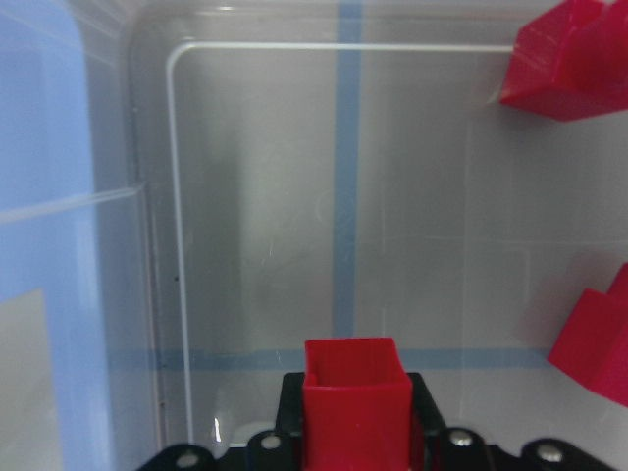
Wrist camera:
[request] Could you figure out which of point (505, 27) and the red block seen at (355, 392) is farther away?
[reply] point (505, 27)
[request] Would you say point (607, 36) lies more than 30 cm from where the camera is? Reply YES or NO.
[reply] NO
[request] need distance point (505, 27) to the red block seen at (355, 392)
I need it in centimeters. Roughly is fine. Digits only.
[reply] 16
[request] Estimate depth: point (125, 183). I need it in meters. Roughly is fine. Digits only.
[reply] 0.18
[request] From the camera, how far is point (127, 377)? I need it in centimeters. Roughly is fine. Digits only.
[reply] 19
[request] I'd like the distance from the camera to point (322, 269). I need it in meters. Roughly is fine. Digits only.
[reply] 0.20
